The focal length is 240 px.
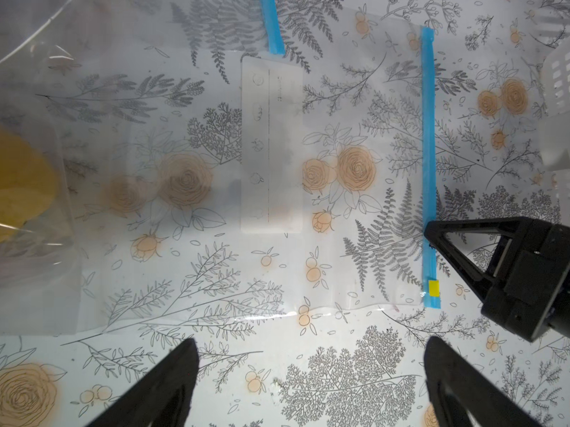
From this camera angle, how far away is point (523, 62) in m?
0.25

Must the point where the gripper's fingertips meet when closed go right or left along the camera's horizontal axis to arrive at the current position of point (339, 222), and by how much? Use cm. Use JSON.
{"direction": "right", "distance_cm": 4.1}

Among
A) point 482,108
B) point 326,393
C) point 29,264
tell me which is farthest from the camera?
point 482,108

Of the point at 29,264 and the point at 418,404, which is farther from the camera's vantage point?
the point at 418,404

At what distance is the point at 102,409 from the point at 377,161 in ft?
0.92

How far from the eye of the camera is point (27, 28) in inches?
7.34

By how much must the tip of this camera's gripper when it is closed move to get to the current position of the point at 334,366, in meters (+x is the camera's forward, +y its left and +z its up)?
(0.113, -0.035, -0.076)

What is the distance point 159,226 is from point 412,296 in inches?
9.00

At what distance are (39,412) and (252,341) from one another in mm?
143

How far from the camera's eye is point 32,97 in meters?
0.19

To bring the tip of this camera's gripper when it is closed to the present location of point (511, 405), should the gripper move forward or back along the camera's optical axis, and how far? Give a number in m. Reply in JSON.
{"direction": "back", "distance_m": 0.035}

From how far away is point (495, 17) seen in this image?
246 millimetres

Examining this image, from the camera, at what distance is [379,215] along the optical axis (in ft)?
0.72

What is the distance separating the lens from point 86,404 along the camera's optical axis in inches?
7.22

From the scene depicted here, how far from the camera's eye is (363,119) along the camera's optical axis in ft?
0.72

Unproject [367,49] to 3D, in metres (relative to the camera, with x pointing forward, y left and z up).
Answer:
(0.223, -0.081, 0.148)

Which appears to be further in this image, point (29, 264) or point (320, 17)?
point (320, 17)

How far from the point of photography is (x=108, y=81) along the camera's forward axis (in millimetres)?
192

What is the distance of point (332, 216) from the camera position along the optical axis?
0.696ft

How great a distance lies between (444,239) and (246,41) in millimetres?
237

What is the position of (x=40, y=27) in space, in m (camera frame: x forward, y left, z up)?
(0.188, 0.171, 0.123)

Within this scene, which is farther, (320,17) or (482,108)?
(482,108)

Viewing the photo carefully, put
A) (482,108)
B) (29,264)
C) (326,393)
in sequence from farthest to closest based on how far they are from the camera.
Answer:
(482,108)
(326,393)
(29,264)

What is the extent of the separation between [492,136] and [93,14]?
0.38m

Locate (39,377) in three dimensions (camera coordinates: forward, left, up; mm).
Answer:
(181, 164, -104)

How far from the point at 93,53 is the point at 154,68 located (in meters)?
0.04

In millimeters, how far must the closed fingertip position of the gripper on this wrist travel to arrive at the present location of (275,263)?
111
